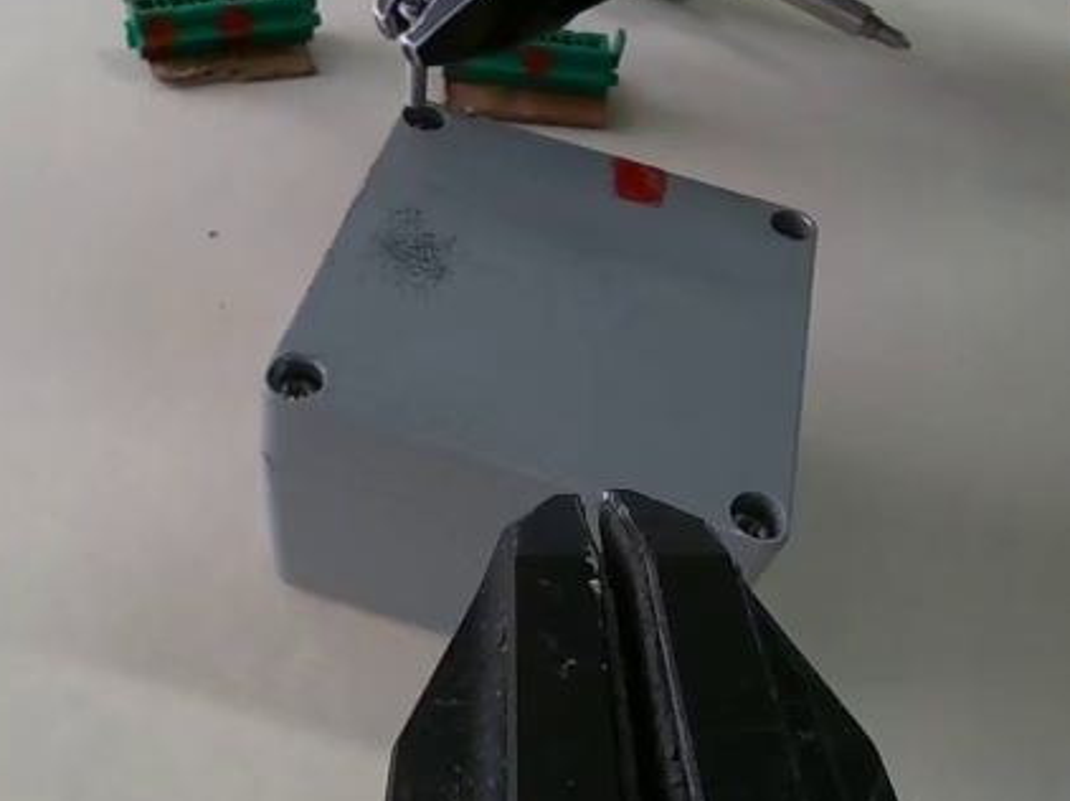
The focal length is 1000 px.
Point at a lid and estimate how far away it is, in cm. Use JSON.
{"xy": [561, 287], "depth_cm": 16.0}
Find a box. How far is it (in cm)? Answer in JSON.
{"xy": [523, 386], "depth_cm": 14.7}
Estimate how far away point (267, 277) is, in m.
0.23
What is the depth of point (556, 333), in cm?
15.4
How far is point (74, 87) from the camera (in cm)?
25.1
